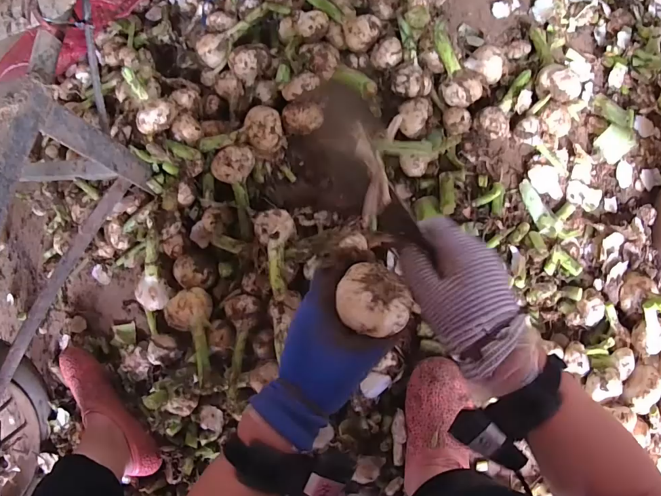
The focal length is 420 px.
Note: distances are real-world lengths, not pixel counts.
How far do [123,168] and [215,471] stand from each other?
37.2 centimetres

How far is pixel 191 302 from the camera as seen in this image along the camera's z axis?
1.671ft

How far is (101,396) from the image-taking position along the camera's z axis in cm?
51.0

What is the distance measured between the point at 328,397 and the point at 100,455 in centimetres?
36.6

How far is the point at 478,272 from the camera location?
295 millimetres

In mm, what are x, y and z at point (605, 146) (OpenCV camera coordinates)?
(397, -155, 496)

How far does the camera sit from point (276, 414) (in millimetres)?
289

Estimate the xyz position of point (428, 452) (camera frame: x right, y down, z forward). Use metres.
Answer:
(0.123, 0.254, 0.464)

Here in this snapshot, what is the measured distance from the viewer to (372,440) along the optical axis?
0.51 meters

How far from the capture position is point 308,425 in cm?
29.0

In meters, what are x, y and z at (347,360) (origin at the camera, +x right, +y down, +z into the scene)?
(0.013, 0.083, 0.303)

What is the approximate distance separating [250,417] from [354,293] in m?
0.13

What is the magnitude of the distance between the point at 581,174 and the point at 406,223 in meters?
0.37

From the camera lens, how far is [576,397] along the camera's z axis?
263mm

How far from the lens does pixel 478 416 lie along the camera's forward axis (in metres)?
0.29

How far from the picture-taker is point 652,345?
408 mm

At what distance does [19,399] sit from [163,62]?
0.61 metres

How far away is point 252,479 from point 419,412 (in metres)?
0.28
